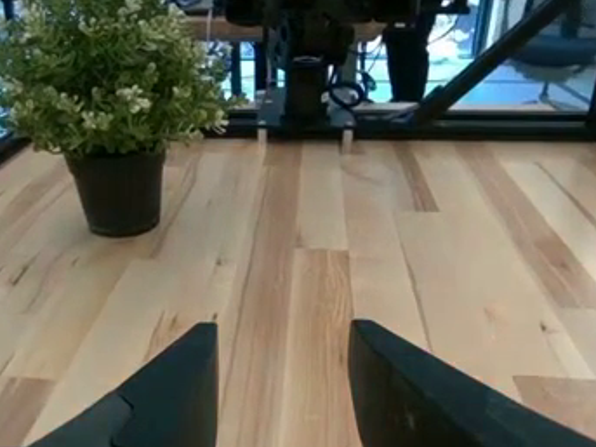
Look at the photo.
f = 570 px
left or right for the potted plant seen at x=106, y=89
Left.
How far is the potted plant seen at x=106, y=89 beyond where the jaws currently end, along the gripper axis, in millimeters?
323 millimeters.
